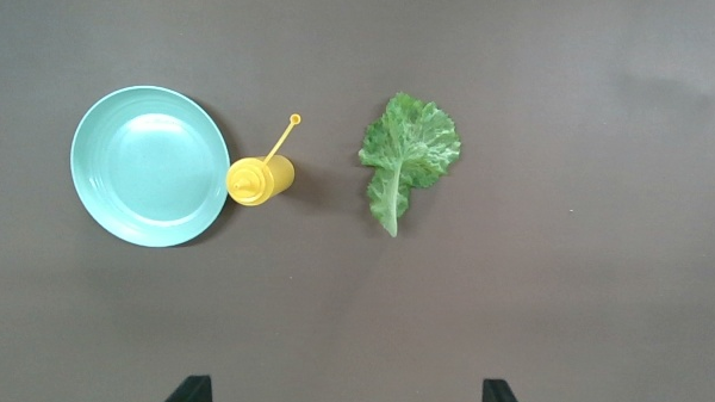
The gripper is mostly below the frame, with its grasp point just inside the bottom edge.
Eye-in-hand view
horizontal and vertical end effector correction for the green lettuce leaf (centimetres):
right by 5.2, then up by 10.6
remaining stroke from the fingertips to the green lettuce leaf (centimetres):
42.4
